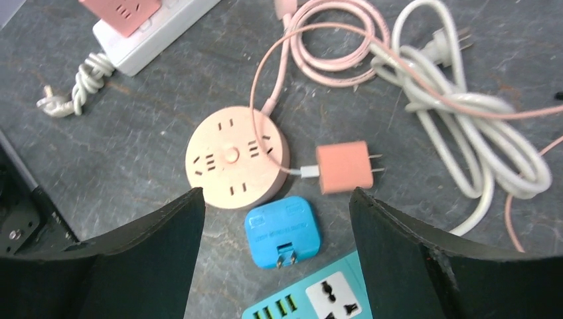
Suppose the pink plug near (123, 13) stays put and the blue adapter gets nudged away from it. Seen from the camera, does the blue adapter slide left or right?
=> right
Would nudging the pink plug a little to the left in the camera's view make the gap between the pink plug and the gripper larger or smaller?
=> larger
